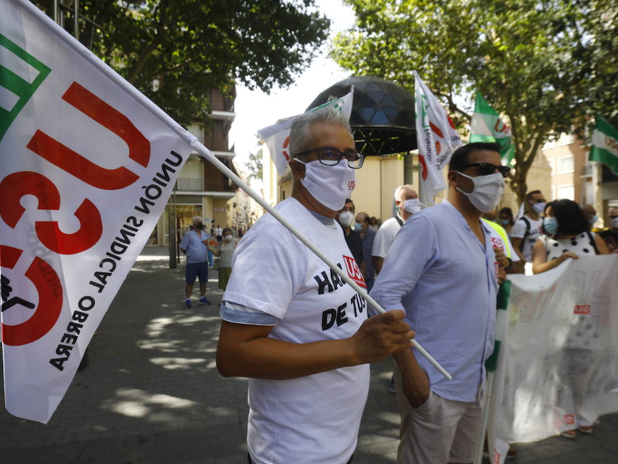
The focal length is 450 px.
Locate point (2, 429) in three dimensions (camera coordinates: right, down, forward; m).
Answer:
(-2.76, 1.78, 4.12)

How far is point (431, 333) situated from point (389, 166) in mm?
31651

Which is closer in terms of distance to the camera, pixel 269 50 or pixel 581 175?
pixel 269 50

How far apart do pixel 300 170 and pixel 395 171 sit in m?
32.5

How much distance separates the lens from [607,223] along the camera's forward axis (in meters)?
26.6

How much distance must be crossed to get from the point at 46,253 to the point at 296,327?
81cm

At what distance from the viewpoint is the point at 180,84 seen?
1562cm

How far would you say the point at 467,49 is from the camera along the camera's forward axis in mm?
16743

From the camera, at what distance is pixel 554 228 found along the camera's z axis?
4190mm

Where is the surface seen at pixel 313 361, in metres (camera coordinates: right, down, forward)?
(0.02, 0.40, 1.40)

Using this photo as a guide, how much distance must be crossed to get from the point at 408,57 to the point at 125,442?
1669 centimetres

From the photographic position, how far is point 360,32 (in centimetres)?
1786

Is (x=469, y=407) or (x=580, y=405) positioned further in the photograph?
(x=580, y=405)

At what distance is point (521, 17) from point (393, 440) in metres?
15.0

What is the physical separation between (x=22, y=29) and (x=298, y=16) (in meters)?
12.8

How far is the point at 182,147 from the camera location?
1.50 m

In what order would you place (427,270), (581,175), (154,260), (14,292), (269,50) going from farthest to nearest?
(581,175) > (154,260) > (269,50) > (427,270) > (14,292)

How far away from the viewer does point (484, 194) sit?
240 centimetres

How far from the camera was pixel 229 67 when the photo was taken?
45.8 ft

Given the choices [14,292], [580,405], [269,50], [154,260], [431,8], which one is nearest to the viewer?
[14,292]

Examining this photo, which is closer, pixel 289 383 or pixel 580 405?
pixel 289 383

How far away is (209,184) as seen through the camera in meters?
38.9

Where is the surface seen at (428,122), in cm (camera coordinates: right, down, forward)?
(151, -138, 572)
